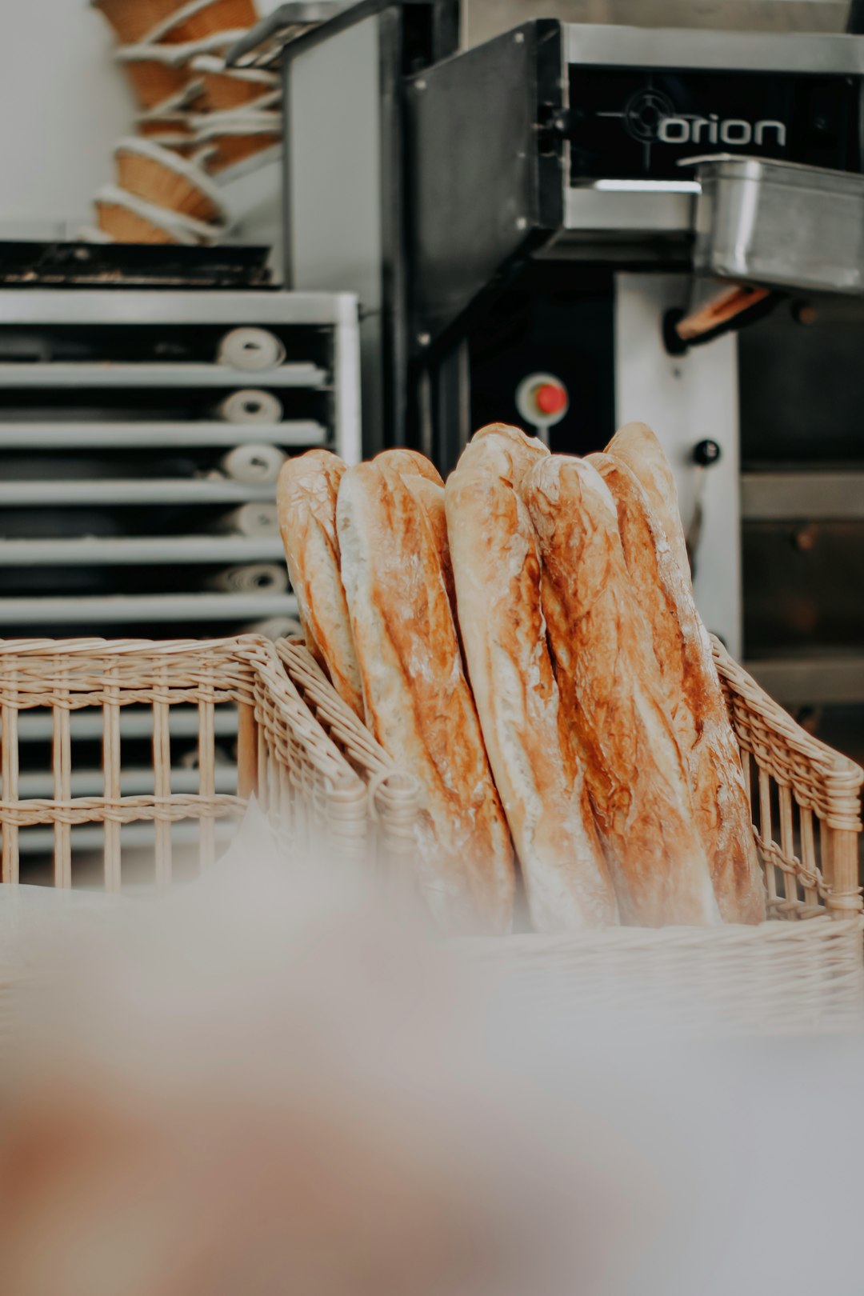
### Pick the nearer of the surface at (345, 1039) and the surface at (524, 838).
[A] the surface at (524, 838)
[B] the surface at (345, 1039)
B

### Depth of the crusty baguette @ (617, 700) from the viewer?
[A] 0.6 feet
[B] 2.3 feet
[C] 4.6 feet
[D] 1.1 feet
C

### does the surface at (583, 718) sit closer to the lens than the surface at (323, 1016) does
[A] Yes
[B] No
B

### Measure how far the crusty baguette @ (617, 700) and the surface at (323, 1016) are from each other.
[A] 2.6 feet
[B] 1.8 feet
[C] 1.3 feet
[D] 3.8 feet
C

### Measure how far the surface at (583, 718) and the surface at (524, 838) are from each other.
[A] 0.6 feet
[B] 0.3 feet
B

